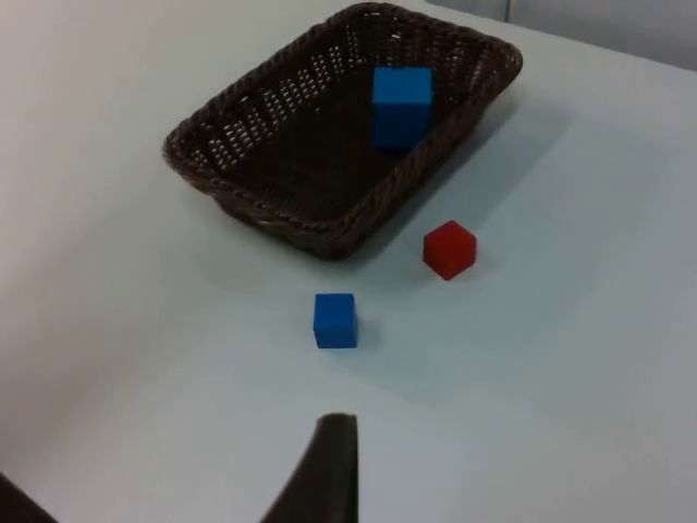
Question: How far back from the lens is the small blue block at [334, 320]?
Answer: I'd estimate 456 mm.

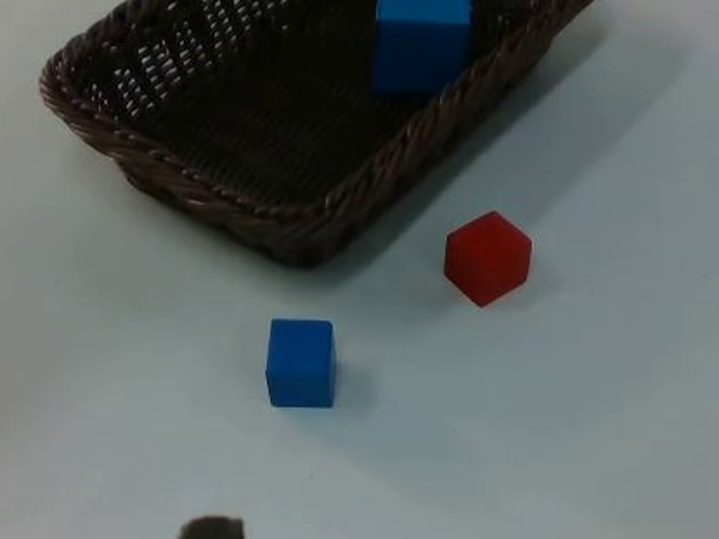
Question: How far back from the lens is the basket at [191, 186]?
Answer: I'd estimate 491 mm.

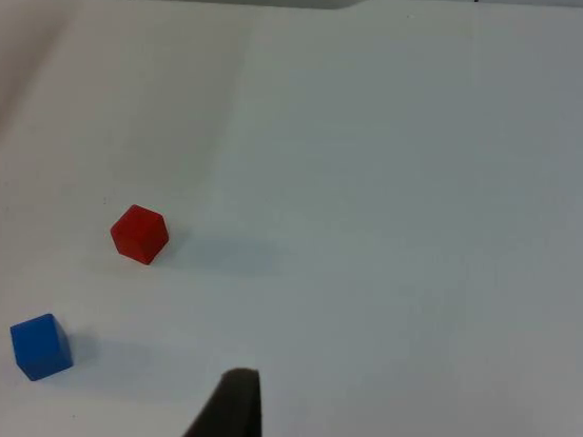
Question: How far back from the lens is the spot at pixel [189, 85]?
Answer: I'd estimate 642 mm.

